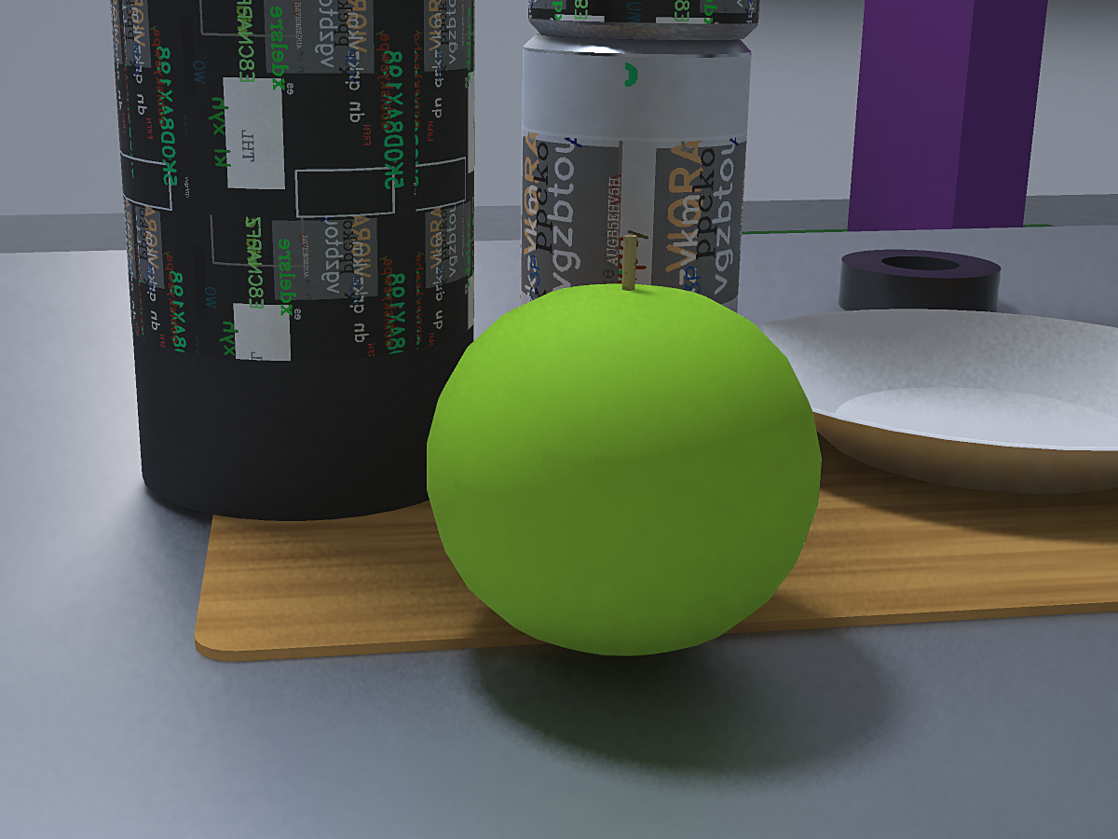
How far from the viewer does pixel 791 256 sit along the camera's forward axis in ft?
2.378

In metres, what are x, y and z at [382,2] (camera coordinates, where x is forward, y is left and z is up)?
(0.324, 0.039, 0.093)

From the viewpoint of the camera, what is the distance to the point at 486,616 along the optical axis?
301mm

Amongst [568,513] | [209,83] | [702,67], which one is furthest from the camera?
[702,67]

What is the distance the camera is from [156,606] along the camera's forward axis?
0.308 meters

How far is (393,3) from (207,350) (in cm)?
9.1

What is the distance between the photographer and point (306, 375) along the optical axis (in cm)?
34.2

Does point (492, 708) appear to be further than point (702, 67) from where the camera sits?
No

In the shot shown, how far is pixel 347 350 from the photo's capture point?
0.342 metres

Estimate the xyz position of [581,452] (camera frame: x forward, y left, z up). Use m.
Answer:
(0.248, -0.004, -0.006)

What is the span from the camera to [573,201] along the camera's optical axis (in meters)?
0.456

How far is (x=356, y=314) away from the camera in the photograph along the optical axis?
0.341 m

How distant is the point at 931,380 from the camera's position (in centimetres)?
46.9

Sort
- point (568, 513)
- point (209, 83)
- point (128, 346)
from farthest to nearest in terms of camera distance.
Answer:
point (128, 346)
point (209, 83)
point (568, 513)

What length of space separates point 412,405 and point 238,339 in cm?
4.5

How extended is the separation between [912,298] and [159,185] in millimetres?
338

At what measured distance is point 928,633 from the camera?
0.302 metres

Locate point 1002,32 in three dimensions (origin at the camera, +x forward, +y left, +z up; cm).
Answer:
(190.7, -58.3, 50.8)

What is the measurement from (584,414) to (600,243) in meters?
0.213

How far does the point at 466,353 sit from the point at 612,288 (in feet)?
0.100

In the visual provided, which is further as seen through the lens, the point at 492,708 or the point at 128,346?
the point at 128,346
